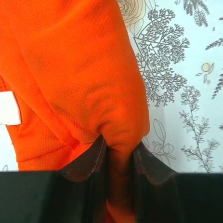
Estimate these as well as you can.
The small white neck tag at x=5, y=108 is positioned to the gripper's left.
